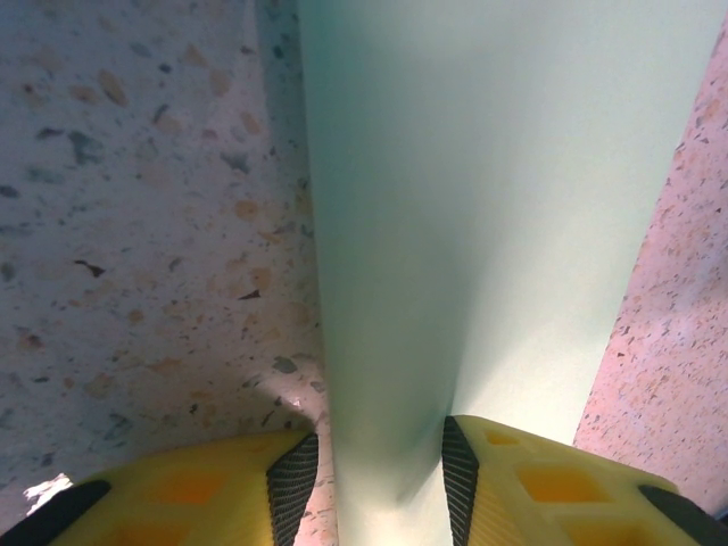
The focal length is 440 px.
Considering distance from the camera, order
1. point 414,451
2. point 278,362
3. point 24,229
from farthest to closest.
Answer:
point 414,451
point 278,362
point 24,229

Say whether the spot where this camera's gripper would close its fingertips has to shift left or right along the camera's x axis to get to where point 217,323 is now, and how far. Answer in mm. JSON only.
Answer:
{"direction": "left", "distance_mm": 24}

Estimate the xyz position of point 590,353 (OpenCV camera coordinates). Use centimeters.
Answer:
(6.4, 2.3, 12.4)

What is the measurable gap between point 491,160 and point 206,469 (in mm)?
67

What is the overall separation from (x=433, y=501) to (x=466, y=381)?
38 mm

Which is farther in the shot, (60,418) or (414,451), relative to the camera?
(414,451)

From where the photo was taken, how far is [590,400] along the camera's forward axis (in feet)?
0.462

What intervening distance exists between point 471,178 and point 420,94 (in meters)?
0.018

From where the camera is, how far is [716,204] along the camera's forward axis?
0.387ft

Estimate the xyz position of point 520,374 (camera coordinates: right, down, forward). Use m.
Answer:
(0.039, 0.026, 0.111)

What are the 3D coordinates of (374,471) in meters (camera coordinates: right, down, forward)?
(0.002, 0.043, 0.096)

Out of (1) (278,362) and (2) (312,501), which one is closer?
(1) (278,362)

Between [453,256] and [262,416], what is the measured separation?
0.046m

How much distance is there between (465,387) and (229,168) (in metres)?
0.070

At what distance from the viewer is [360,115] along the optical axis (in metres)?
0.061

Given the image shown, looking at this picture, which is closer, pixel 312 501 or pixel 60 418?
pixel 60 418

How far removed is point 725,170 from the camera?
0.112 metres

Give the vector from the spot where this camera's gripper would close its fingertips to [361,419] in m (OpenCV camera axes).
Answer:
(-0.002, -0.005, -0.005)

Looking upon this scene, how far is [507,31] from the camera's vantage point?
2.57 inches

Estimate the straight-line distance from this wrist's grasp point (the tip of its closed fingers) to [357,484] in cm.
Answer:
1.4

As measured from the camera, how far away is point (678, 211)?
0.111 metres

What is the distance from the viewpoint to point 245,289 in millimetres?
67

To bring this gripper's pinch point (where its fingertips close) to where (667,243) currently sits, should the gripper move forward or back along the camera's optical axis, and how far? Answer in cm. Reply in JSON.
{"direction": "forward", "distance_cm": 2.3}

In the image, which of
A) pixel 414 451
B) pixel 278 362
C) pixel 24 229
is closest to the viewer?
pixel 24 229

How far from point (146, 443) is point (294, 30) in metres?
0.066

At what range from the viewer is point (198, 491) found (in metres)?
0.061

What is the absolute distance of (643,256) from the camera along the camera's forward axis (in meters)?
0.113
